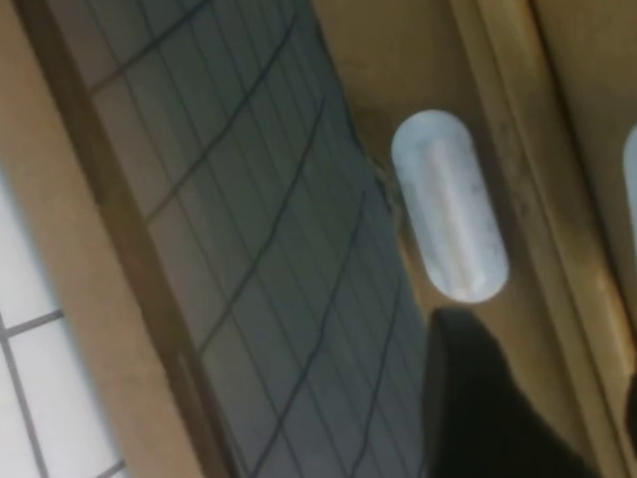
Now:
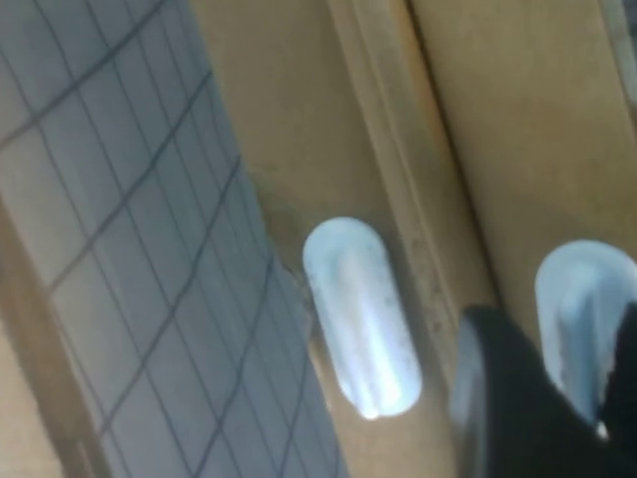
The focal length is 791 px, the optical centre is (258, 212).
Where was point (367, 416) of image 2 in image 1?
[456, 299]
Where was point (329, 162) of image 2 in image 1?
[416, 54]
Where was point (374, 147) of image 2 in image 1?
[461, 34]
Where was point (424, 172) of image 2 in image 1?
[511, 54]
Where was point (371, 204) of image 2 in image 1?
[457, 93]
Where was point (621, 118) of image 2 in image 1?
out of view
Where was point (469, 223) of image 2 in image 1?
[555, 104]
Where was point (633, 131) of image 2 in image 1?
out of view
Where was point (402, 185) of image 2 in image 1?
[489, 69]
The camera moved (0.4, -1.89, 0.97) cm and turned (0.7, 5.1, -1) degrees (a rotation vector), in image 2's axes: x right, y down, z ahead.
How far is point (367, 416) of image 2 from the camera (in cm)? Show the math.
Match in image 1: (456, 299)
Lens distortion: small
Without the rotation = (456, 299) rotated by (-0.7, -5.1, 1) degrees = (381, 310)
Shift in y = 310 - 416 = -106 px
Pixels from centre = 310 - 212 = 98 px
Depth = (focal length * move down - pixels from centre * move ahead) / shift = (791 * (-1.89) - 98 * 0.97) / (-106) = (-1494.99 - 95.06) / (-106) = -1590.05 / (-106) = 15.0 cm
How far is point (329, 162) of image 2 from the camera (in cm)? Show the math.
Match in image 1: (416, 54)
Lens distortion: small
Without the rotation = (416, 54) rotated by (-0.7, -5.1, 1) degrees = (346, 68)
Shift in y = 68 - 162 = -94 px
Pixels from centre = 68 - 212 = -144 px
Depth = (focal length * move down - pixels from centre * move ahead) / shift = (791 * (-1.89) - (-144) * 0.97) / (-94) = (-1494.99 - (-139.68)) / (-94) = -1355.31 / (-94) = 14.4 cm
